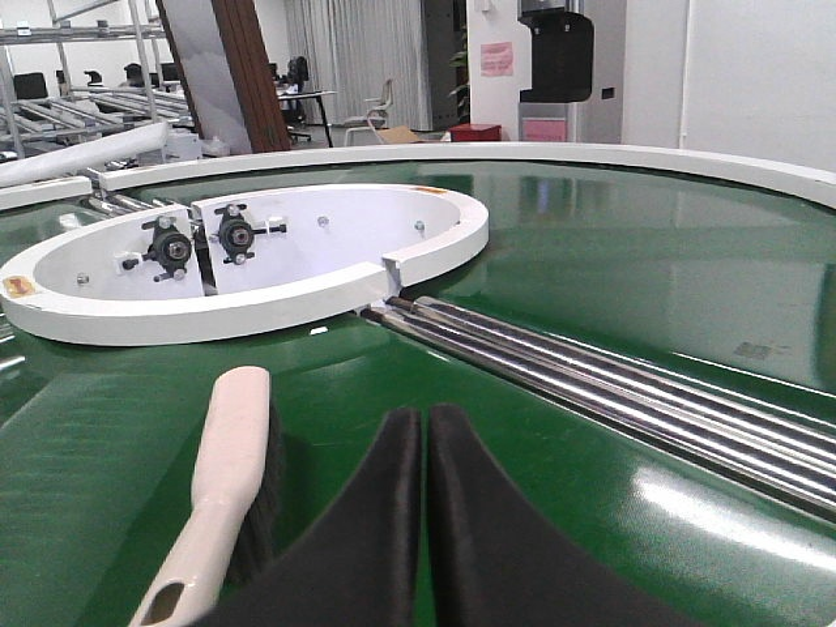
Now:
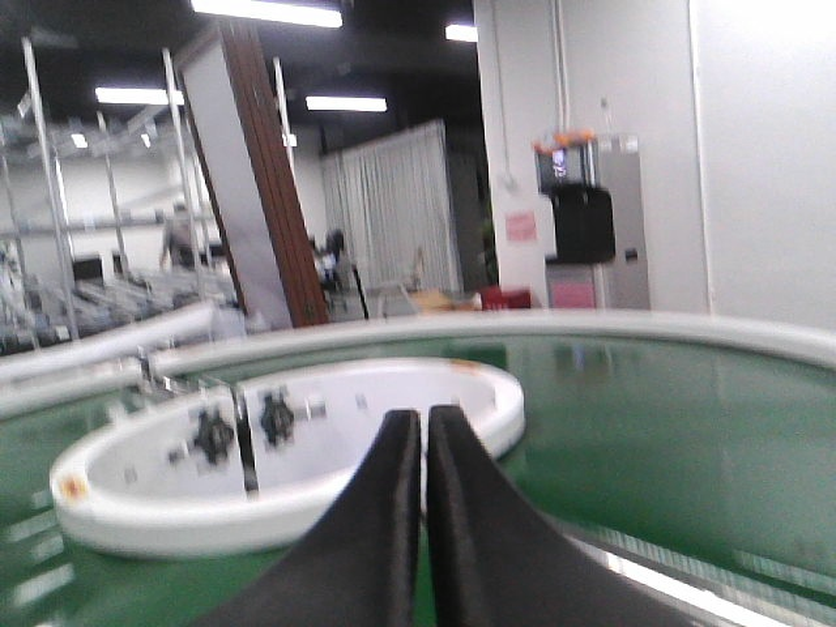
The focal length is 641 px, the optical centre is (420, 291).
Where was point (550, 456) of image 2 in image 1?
[508, 269]
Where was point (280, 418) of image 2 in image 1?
[238, 232]
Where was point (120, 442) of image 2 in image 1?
[71, 247]
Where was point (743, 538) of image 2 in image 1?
[685, 338]
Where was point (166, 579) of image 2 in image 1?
[123, 367]
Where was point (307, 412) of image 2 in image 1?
[267, 227]
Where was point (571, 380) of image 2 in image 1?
[535, 205]
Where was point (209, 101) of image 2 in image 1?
out of view
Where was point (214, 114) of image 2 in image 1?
out of view
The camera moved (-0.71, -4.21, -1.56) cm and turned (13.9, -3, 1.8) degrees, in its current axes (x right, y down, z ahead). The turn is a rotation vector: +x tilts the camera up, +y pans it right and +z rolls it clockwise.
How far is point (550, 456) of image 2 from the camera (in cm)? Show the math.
Same point in image 1: (508, 269)
Lens distortion: small
Corrected for the turn = (508, 269) rotated by (-13.9, 3, -1.8) degrees = (547, 424)
Shift in y = 424 − 456 = -32 px
Pixels from centre = 424 − 291 = 133 px
Depth = (focal length × move down − pixels from centre × move ahead) ÷ shift = (641 × (-4.21) − 133 × (-1.56)) ÷ (-32) = (-2698.61 − (-207.48)) ÷ (-32) = -2491.13 ÷ (-32) = 77.8 cm
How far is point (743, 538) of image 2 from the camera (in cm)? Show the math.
Same point in image 1: (685, 338)
Lens distortion: small
Corrected for the turn = (685, 338) rotated by (-13.9, 3, -1.8) degrees = (743, 494)
Shift in y = 494 − 538 = -44 px
Pixels from centre = 494 − 291 = 203 px
Depth = (focal length × move down − pixels from centre × move ahead) ÷ shift = (641 × (-4.21) − 203 × (-1.56)) ÷ (-44) = (-2698.61 − (-316.68)) ÷ (-44) = -2381.93 ÷ (-44) = 54.1 cm
